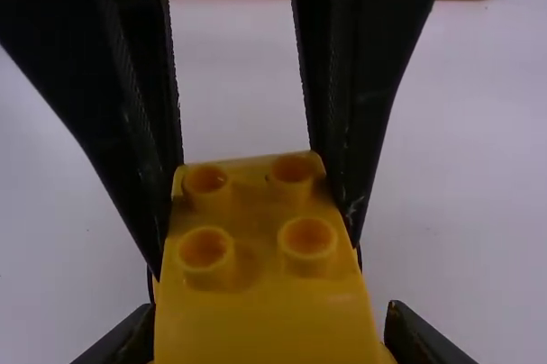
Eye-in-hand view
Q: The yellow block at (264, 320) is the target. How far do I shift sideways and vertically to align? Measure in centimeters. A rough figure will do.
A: 0cm left and 3cm up.
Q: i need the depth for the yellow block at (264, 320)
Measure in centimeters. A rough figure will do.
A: About 5cm from the camera.
